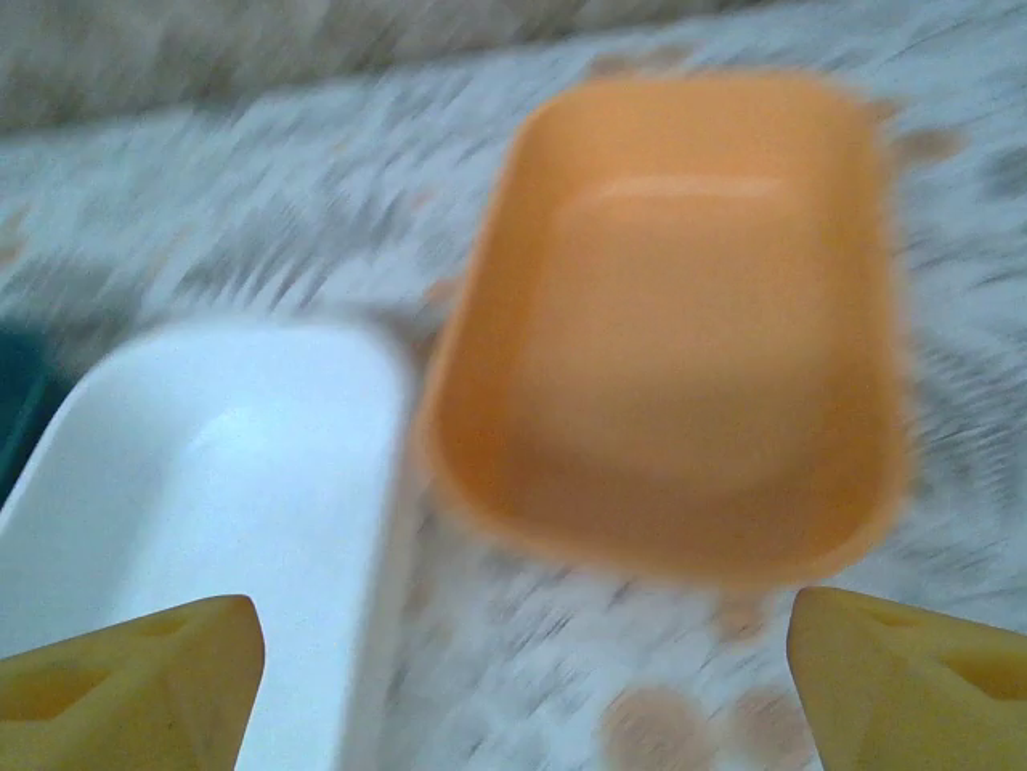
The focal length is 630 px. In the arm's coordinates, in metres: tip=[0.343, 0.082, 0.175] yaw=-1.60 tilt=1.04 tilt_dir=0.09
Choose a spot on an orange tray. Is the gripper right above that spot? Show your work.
Orange tray: at (665, 389)
Where the gripper would land: (615, 728)
Gap right in the image ≈ 0.037 m
Gap up in the image ≈ 0.136 m
Image right, in the arm's axes = (cos(yaw), sin(yaw)) = (cos(-1.60), sin(-1.60)) = (-0.029, -1.000)
Image up, in the arm's axes = (-sin(yaw), cos(yaw)) = (1.000, -0.029)
Move = gap right × image right + gap up × image up = 0.037 × (-0.029, -1.000) + 0.136 × (1.000, -0.029) = (0.135, -0.041) m
New position = tip + move = (0.343, 0.082) + (0.135, -0.041) = (0.478, 0.041) m
Length of the move = √(0.135² + (-0.041)²) = 0.141 m
Lined up (within 0.02 m)? 0.141 ≥ 0.02, so no
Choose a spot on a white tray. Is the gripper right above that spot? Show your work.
White tray: at (222, 458)
Where the gripper would land: (615, 728)
Gap right in the image ≈ -0.184 m
Gap up in the image ≈ 0.127 m
Image right, in the arm's axes = (cos(yaw), sin(yaw)) = (cos(-1.60), sin(-1.60)) = (-0.029, -1.000)
Image up, in the arm's axes = (-sin(yaw), cos(yaw)) = (1.000, -0.029)
Move = gap right × image right + gap up × image up = -0.184 × (-0.029, -1.000) + 0.127 × (1.000, -0.029) = (0.132, 0.180) m
New position = tip + move = (0.343, 0.082) + (0.132, 0.180) = (0.475, 0.262) m
Length of the move = √(0.132² + 0.180²) = 0.223 m
Lined up (within 0.02 m)? 0.223 ≥ 0.02, so no
